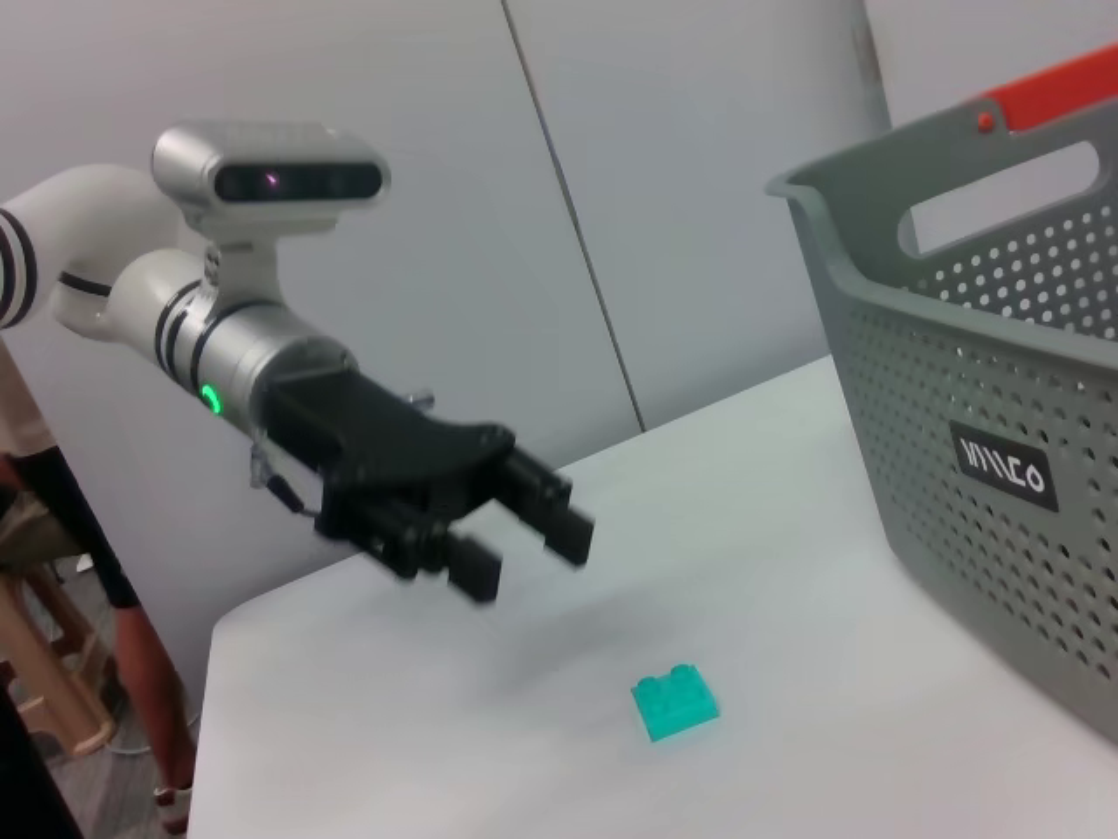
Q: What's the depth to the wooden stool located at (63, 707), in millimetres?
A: 2447 millimetres
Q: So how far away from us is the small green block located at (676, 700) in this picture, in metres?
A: 0.472 metres
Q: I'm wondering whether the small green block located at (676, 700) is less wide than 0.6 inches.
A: no
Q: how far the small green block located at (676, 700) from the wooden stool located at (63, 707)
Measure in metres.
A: 2.374 metres
